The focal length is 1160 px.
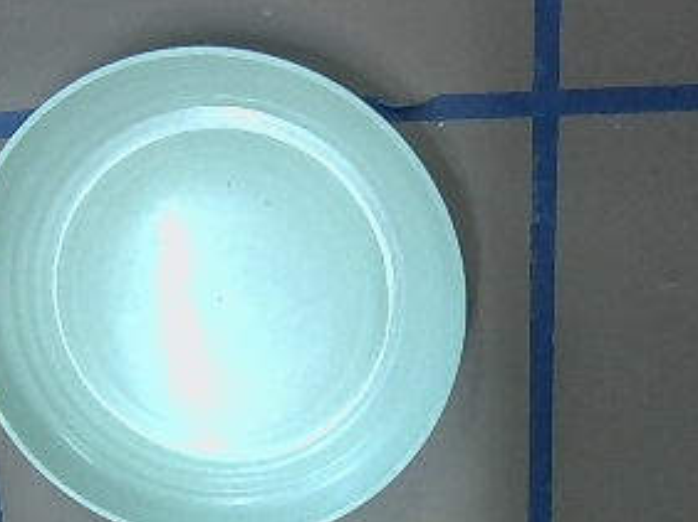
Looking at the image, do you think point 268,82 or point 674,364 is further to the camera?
point 674,364

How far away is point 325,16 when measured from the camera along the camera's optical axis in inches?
17.85

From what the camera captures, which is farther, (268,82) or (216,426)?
(216,426)

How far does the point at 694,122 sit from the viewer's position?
454mm

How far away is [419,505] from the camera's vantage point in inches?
19.24

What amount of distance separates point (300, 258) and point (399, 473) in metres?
0.103

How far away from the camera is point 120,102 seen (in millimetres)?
445

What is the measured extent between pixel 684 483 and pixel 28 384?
0.903 ft

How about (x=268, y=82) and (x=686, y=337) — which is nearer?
(x=268, y=82)

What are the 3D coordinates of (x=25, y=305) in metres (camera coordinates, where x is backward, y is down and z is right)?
(-0.465, 0.018, -0.130)

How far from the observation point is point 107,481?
471 millimetres

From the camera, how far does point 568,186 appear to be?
46.1 cm

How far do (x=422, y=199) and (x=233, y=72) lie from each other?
84 millimetres

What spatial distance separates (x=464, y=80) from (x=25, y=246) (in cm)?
18.3

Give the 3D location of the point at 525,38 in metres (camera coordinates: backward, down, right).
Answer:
(-0.451, -0.084, 0.067)

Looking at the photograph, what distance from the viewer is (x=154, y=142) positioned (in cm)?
45.6

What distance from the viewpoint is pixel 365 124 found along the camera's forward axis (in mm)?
439

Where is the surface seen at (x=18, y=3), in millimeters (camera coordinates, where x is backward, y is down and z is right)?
(-457, -98, -127)

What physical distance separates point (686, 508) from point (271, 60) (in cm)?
25.2

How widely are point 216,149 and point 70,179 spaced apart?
58mm

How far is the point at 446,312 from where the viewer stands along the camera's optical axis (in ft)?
1.481
